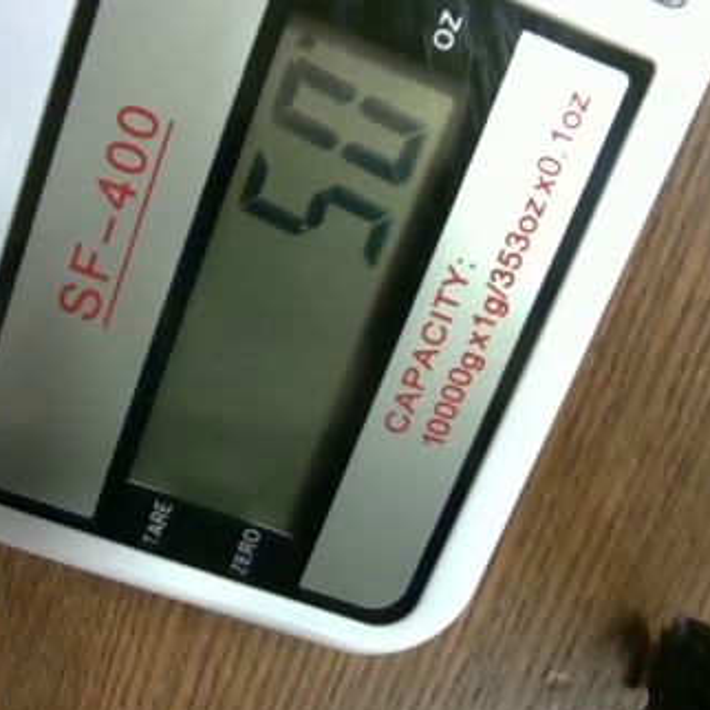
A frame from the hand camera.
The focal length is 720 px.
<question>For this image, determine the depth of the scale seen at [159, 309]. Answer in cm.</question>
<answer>7.5</answer>
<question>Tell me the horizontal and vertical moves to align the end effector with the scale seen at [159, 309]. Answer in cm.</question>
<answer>left 1.7, up 4.7</answer>
